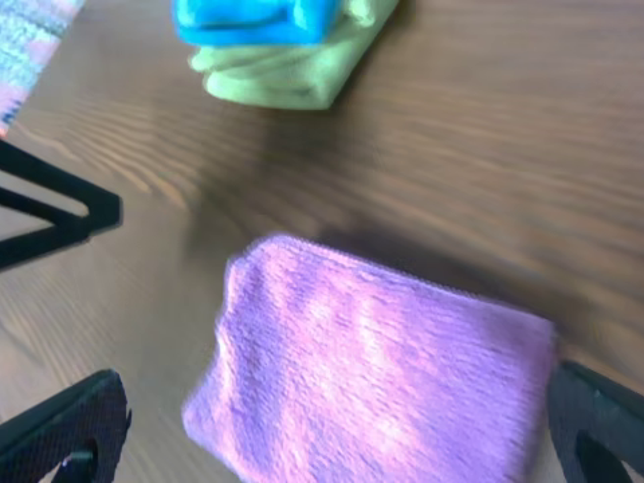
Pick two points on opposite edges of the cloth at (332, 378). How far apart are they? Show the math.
Physical size ≈ 14.5 cm
Opposite edges: (217, 342), (533, 443)
Size in the image = √((533 − 217)² + (443 − 342)²) = 332 px
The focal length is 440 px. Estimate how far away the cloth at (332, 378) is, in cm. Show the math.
Distance from the camera = focal length × physical size ÷ size in the image = 440 × 14.5 ÷ 332 = 19.2 cm
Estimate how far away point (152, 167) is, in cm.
40.8
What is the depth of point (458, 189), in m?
0.239
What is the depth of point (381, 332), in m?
0.186
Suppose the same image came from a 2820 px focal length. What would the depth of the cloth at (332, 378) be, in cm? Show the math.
Distance from the camera = focal length × physical size ÷ size in the image = 2820 × 14.5 ÷ 332 = 123.2 cm
